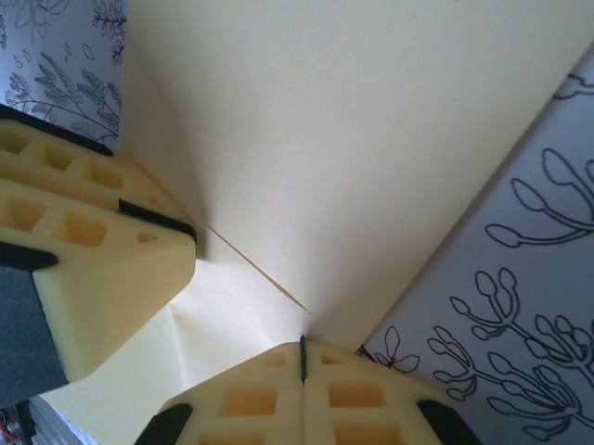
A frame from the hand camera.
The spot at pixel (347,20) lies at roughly 0.064 m from the camera.
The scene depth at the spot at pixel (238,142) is 0.087 m.
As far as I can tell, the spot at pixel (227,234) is 0.098 m from the camera.
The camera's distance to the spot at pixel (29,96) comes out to 0.149 m.
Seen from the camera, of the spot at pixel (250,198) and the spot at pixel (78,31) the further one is the spot at pixel (78,31).
